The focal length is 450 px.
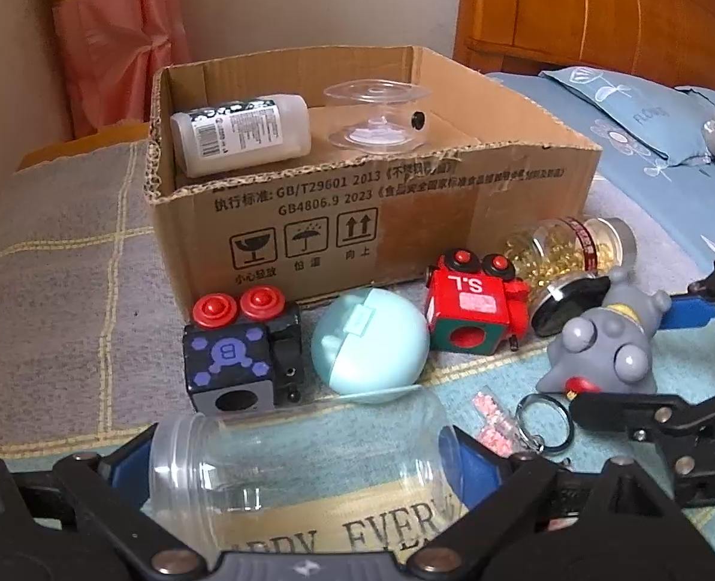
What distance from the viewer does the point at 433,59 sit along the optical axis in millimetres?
376

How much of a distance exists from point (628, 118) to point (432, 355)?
926 millimetres

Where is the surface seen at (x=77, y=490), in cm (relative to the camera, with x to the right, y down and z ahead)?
(-5.4, 3.9, 6.8)

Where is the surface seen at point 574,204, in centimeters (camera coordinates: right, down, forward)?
(13.5, -5.5, 24.9)

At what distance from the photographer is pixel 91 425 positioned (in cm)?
16.4

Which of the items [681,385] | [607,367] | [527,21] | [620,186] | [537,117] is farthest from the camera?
[527,21]

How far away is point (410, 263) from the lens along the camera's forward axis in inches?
9.09

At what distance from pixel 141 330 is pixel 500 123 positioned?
0.289m

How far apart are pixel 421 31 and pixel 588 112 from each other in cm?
49.6

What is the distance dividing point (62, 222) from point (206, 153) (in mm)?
123

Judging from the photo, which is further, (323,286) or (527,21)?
(527,21)

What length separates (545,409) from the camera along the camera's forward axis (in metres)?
0.195

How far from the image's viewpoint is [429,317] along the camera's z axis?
0.211 meters

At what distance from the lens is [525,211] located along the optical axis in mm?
238

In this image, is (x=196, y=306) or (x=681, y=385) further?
(x=681, y=385)

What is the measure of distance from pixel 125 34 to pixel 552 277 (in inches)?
29.24

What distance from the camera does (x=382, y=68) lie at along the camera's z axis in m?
0.398

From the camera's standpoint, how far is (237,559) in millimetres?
56

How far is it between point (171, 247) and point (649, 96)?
3.782ft

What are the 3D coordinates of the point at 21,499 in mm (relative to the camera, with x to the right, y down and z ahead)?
(-65, 40, 61)

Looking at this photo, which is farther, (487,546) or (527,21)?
(527,21)

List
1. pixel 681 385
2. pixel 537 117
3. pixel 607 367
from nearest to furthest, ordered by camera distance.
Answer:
pixel 607 367, pixel 681 385, pixel 537 117

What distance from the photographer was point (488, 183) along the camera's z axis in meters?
0.214
